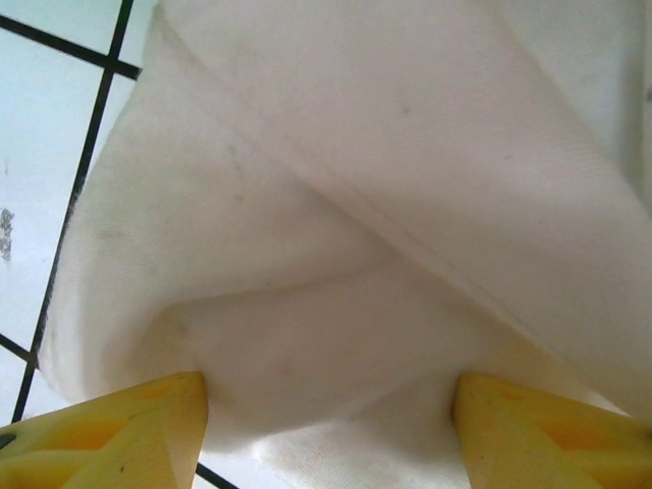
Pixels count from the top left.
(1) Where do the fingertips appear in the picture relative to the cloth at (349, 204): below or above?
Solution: The fingertips appear below the cloth at (349, 204) in the picture.
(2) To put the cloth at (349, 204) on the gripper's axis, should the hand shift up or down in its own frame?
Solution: The gripper should go up.
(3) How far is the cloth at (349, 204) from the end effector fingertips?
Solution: Close to 0.045 m.
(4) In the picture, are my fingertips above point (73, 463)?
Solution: Yes.
